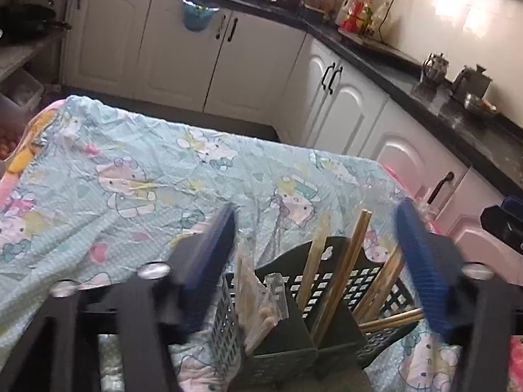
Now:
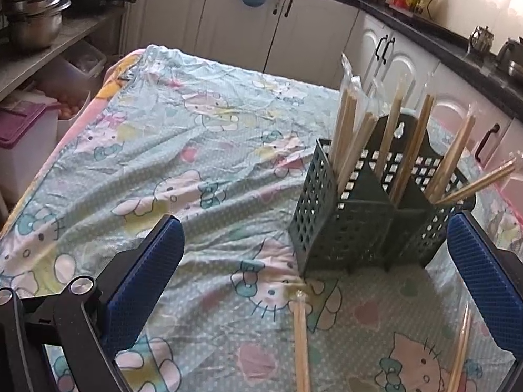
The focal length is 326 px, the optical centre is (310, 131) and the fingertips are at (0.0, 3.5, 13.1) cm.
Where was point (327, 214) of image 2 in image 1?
[239, 364]
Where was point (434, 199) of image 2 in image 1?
[370, 319]
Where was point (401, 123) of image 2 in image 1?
[329, 247]
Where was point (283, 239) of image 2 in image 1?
[203, 356]
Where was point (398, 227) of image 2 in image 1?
[326, 356]
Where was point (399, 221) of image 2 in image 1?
[325, 354]
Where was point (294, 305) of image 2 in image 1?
out of view
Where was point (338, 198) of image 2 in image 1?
[247, 356]
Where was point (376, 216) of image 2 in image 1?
[296, 358]
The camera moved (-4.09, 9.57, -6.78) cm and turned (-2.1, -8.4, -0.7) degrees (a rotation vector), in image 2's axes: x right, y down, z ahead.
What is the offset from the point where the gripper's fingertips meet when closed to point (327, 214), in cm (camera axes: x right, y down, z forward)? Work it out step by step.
In image 1: (239, 364)
Lens distortion: too large to triangulate
Depth by eye ≈ 26.8 cm
Right of the camera ≈ 1.4 cm
Down from the camera ≈ 7.0 cm
From the fingertips = (right, down, depth) - fingertips = (1.4, 7.0, 26.8) - (0.0, 3.5, 13.1) = (1.4, 3.5, 13.7) cm
Between the fingers? no
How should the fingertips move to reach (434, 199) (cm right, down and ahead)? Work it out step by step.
In image 1: (370, 319)
Lens distortion: too large to triangulate
Depth by eye ≈ 35.3 cm
Right of the camera ≈ 14.4 cm
Down from the camera ≈ 8.0 cm
From the fingertips = (right, down, depth) - fingertips = (14.4, 8.0, 35.3) - (0.0, 3.5, 13.1) = (14.4, 4.5, 22.2) cm
Between the fingers? no
